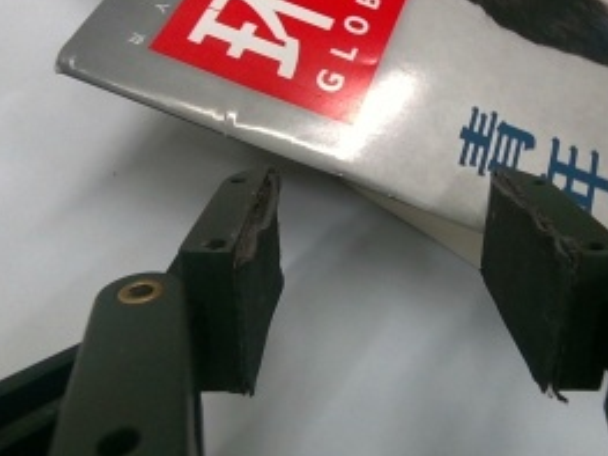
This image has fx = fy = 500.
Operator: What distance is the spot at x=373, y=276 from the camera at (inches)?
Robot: Approx. 5.1 inches.
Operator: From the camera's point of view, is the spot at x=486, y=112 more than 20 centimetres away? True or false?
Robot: False.
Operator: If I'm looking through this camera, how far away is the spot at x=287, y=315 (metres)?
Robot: Approx. 0.124 metres.
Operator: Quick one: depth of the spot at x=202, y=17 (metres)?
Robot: Approx. 0.110 metres.
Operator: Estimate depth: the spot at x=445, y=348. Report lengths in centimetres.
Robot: Approx. 12.2 centimetres.
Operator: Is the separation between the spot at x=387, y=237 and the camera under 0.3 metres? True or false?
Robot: True.
